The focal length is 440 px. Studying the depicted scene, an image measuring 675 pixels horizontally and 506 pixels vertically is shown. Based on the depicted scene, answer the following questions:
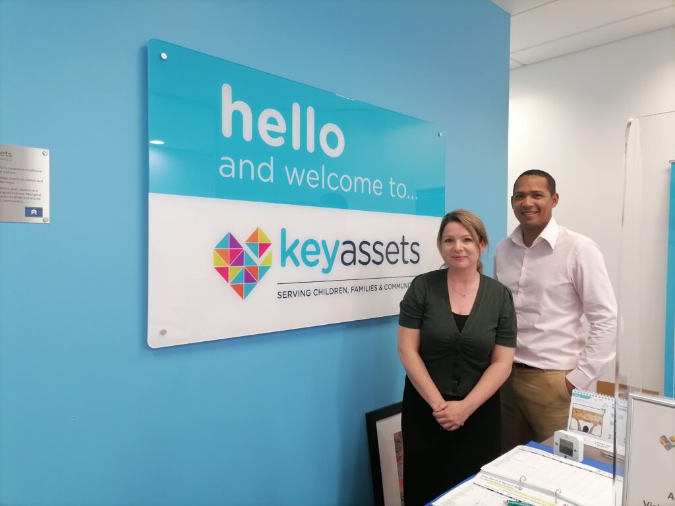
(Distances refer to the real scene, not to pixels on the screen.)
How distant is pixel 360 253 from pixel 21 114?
52.8 inches

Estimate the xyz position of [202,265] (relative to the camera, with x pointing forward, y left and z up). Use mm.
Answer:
(1512, 469, -45)

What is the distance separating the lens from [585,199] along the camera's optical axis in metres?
3.92

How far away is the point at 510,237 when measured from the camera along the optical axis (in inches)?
89.4

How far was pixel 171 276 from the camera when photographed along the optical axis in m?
1.44

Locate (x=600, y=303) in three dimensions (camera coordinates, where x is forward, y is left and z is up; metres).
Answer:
(1.95, -1.17, -0.22)

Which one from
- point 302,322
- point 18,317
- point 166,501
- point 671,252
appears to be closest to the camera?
point 671,252

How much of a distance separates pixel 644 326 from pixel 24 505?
5.18 feet

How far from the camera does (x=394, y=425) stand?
222cm

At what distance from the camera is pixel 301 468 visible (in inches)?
73.1

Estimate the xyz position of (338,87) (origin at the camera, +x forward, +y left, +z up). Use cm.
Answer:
(197, 0, 74)

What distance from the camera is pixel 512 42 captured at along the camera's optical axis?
3.69 metres

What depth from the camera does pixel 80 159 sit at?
1277mm

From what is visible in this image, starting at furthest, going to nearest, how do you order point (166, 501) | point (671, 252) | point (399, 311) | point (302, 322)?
1. point (399, 311)
2. point (302, 322)
3. point (166, 501)
4. point (671, 252)

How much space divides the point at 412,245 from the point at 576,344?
903 millimetres

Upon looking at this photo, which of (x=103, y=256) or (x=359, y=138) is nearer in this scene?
(x=103, y=256)

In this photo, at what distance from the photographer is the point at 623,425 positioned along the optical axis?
795 mm

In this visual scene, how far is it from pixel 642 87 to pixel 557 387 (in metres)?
2.95

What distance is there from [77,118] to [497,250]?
1.98m

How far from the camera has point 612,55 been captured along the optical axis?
3740mm

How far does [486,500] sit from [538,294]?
1.18m

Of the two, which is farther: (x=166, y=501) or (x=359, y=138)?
(x=359, y=138)

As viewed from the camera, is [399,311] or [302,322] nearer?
[302,322]
